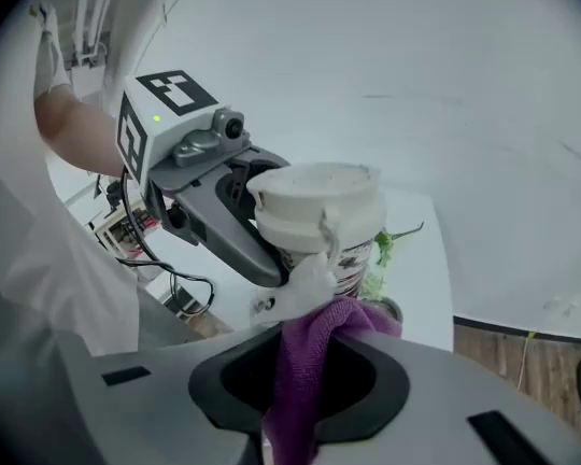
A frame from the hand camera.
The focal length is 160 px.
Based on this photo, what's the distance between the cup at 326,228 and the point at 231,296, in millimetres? Somewhere around 247 millimetres.
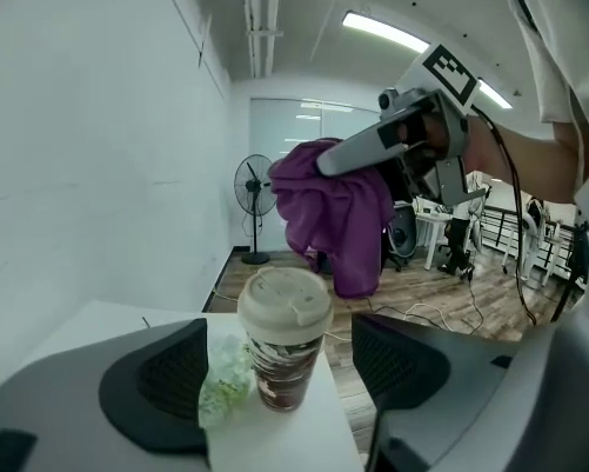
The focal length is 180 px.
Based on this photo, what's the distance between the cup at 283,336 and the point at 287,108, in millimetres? Somewhere around 2951 millimetres.
